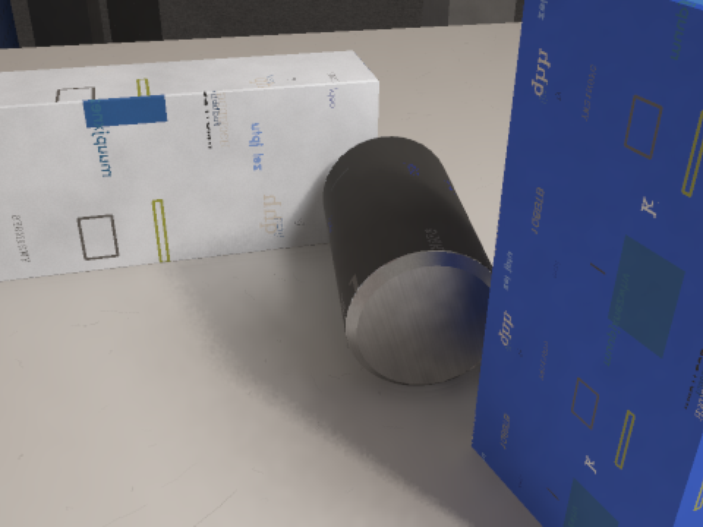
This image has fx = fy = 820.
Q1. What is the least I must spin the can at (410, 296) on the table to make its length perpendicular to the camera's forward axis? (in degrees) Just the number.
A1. 84

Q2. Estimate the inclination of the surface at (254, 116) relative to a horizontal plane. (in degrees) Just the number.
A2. 90

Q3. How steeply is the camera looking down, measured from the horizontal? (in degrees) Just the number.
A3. 31

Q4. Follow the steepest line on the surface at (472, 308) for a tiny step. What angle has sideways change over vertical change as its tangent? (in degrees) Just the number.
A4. 0

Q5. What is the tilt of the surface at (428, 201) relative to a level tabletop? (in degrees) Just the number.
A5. 12

